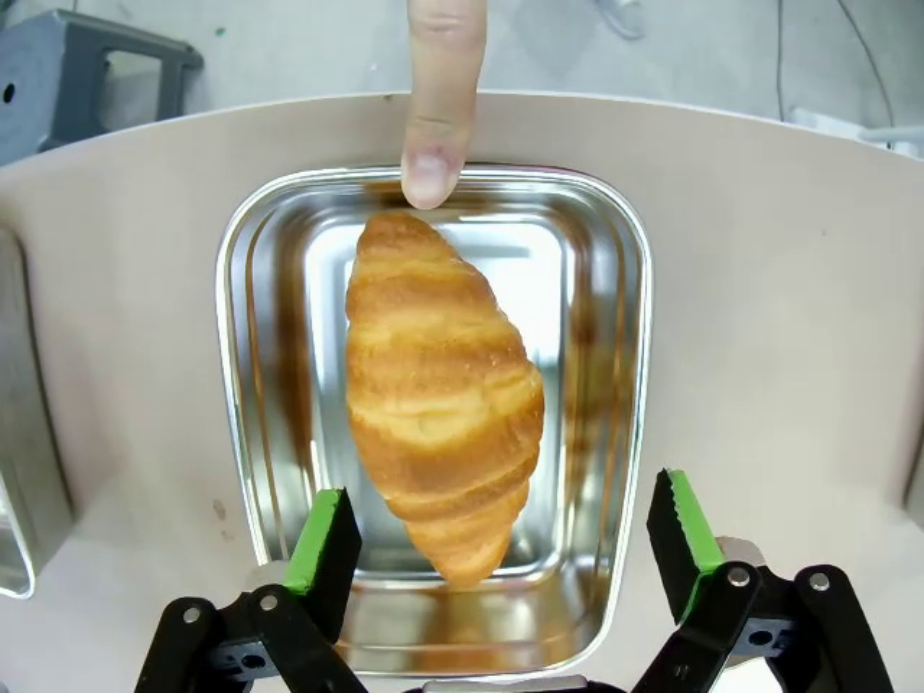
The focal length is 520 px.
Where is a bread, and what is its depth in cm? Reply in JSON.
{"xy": [443, 386], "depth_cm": 16.0}
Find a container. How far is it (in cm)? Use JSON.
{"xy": [553, 237], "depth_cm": 18.9}
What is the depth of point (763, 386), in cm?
21.4
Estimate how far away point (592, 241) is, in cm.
17.4
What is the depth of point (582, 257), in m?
0.187
